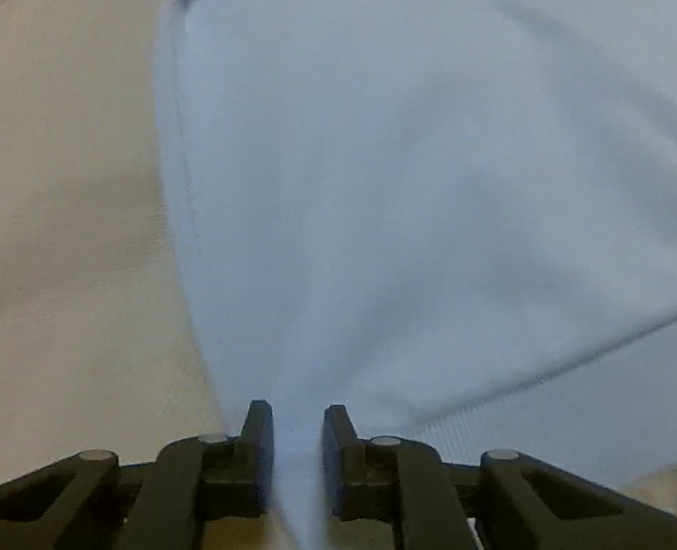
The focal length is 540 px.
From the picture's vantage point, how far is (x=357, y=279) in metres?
0.165

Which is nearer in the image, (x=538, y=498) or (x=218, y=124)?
(x=538, y=498)

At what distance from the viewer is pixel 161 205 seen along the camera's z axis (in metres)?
0.182

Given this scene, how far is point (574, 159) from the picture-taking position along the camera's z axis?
0.200m

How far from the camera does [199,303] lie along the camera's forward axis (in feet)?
0.533

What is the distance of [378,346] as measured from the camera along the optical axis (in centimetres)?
16.1

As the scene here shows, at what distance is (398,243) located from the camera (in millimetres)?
172

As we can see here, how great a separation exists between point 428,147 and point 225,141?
0.234 ft

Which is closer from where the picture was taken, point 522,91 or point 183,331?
point 183,331

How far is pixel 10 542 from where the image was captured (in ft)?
0.188

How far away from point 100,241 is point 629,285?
0.626 ft

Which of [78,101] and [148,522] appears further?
[78,101]

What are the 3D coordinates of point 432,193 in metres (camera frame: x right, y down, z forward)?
(0.032, -0.028, 0.183)

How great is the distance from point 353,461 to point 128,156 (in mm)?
141

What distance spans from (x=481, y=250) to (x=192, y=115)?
111 millimetres

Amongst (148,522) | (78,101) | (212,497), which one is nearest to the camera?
(148,522)

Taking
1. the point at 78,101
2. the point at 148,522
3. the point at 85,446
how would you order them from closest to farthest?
the point at 148,522, the point at 85,446, the point at 78,101

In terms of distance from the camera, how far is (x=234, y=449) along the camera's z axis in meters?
0.105

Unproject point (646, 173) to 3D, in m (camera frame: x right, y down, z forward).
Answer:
(0.131, -0.044, 0.201)

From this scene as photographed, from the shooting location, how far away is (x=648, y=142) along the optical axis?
206 mm

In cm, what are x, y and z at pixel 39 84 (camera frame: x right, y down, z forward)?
(-12.4, -8.3, 19.5)

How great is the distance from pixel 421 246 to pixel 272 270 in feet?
0.157

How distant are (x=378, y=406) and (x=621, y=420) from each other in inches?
3.43
